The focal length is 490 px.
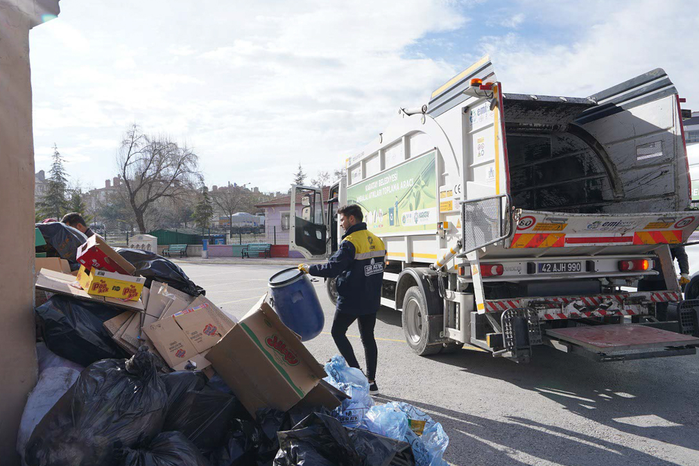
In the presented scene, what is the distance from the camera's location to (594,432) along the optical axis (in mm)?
3687

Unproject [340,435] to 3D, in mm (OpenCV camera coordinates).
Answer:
(-38, 867, 2096)

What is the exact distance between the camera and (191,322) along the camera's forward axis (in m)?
2.96

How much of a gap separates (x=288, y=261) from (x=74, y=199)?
1987cm

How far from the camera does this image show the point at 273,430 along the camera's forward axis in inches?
95.5

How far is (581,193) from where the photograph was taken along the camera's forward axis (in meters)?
5.96

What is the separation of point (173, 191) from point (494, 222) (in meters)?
35.1

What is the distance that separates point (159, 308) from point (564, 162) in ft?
16.6

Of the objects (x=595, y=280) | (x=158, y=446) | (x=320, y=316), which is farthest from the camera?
(x=595, y=280)

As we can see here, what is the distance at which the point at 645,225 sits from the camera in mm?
4894

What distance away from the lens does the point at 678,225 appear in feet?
16.5

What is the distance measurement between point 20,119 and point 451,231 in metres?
3.91

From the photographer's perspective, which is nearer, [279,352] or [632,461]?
[279,352]

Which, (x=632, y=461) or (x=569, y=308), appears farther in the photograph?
(x=569, y=308)

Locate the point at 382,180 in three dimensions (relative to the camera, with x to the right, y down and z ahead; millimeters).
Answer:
(468, -750, 7046)

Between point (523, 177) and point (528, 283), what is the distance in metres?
1.99

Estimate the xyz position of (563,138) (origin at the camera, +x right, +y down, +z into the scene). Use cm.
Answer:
(255, -113, 593)

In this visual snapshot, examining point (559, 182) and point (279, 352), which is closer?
point (279, 352)

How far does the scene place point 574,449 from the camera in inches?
135

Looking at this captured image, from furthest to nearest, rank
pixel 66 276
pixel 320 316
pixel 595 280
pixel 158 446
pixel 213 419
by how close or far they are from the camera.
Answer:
pixel 595 280 > pixel 320 316 > pixel 66 276 > pixel 213 419 > pixel 158 446

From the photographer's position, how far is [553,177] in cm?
621

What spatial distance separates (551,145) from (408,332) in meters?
2.89

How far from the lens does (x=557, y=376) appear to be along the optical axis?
5.00m
